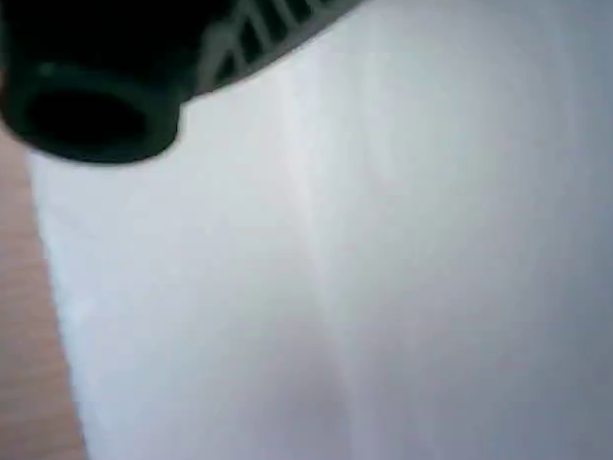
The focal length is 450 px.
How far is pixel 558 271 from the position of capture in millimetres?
238

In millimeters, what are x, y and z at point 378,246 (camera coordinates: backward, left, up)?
(-239, -39, -9)

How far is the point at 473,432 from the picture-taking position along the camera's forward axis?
0.812 feet

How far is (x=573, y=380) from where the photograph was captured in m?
0.244

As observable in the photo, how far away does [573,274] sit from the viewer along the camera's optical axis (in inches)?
9.39

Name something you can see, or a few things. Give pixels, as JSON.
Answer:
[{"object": "sleeve", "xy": [91, 112]}]

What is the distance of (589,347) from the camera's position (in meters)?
0.242

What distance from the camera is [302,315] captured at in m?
0.243

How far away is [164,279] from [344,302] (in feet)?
0.319

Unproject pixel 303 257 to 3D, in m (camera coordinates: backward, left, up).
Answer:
(-0.240, 0.002, -0.015)

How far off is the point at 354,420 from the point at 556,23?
236 mm

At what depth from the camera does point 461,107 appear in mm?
231

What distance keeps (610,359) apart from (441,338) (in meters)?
0.095

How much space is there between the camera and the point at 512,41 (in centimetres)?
22.7

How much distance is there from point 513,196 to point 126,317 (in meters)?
0.217
